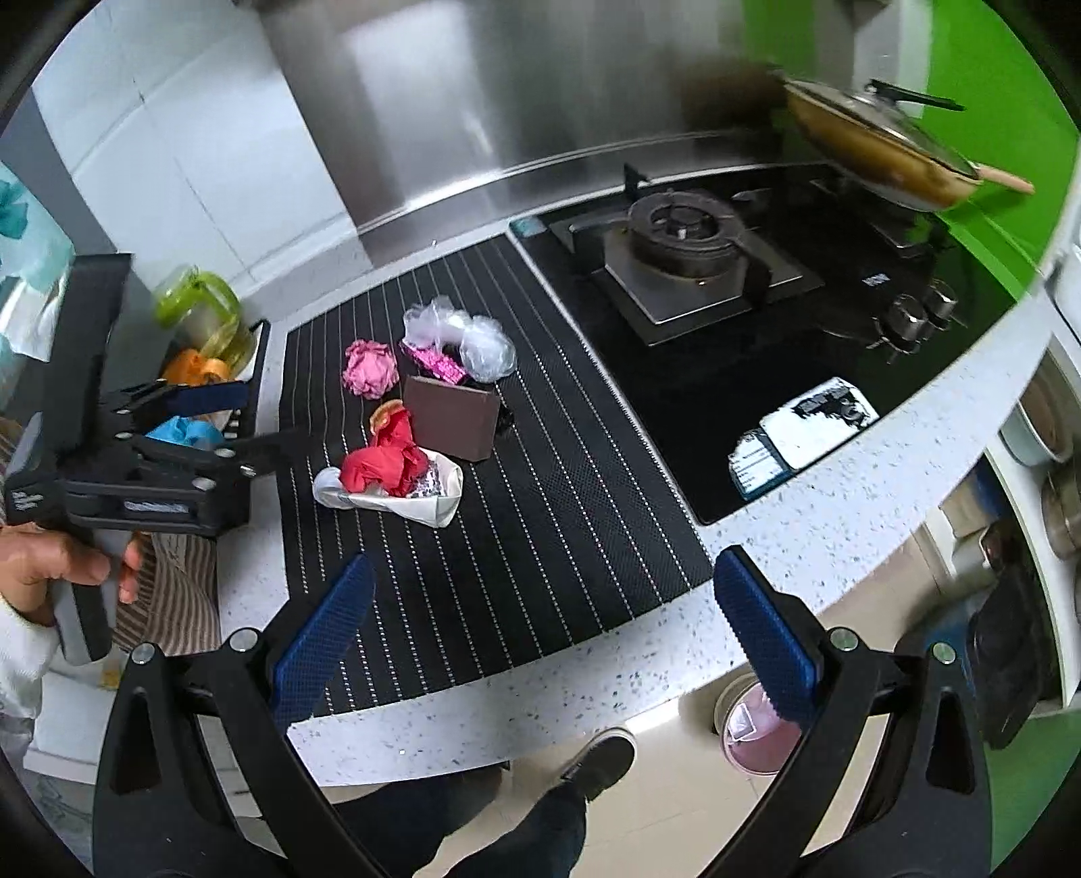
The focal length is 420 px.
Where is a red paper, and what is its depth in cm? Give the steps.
Location: (392, 461)
Endpoints: (371, 444), (413, 486)
Size in pixels = sqrt((413 - 371)^2 + (486 - 444)^2) = 59 px
Physical size ≈ 3.9 cm
Distance = focal length * physical size / size in pixels = 420 * 3.9 / 59 = 27.8 cm
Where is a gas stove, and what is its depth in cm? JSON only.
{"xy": [734, 297], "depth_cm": 33.7}
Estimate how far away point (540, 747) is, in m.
0.201
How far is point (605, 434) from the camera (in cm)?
30.1
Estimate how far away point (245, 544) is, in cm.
30.2
